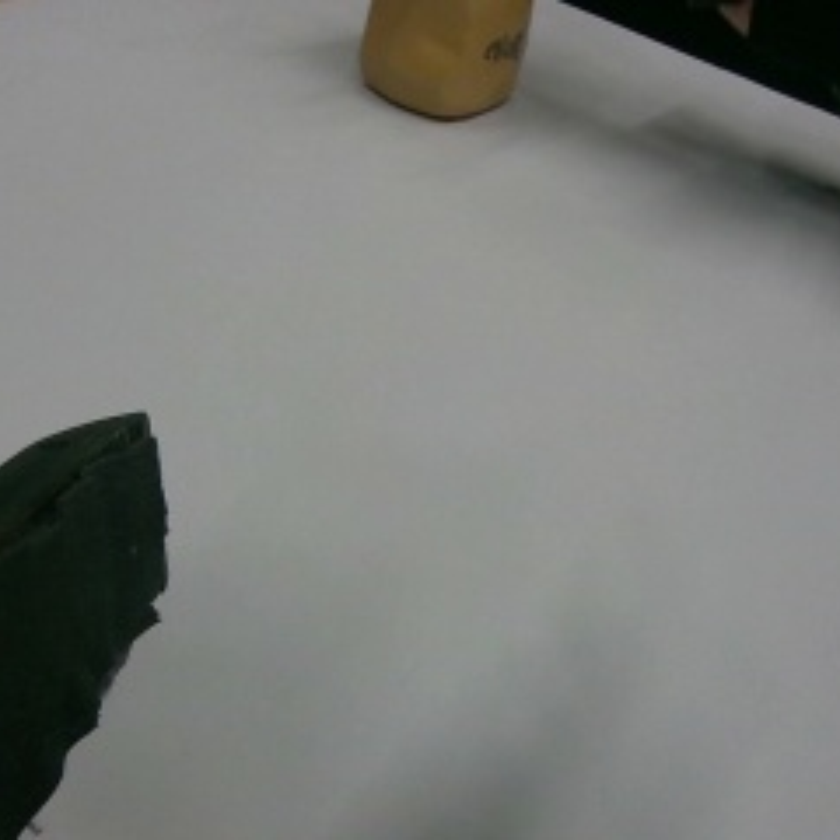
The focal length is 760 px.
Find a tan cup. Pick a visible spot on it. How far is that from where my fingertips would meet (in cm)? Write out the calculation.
Where the fingertips would meet: pixel (523, 471), depth ~ 11.4 cm
Tan cup: pixel (439, 43), depth ~ 33.8 cm
Ahead = object depth - fingertip depth = 33.8 - 11.4 = 22.4 cm
Right of the fingertips ~ -1.8 cm
Down from the fingertips ~ -17.6 cm
Total distance = sqrt(ahead**2 + right**2 + down**2) = sqrt(22.4**2 + (-1.8)**2 + (-17.6)**2) = 28.5 cm
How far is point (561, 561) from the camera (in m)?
0.19
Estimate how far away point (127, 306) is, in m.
0.23
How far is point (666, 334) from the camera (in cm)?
27.3
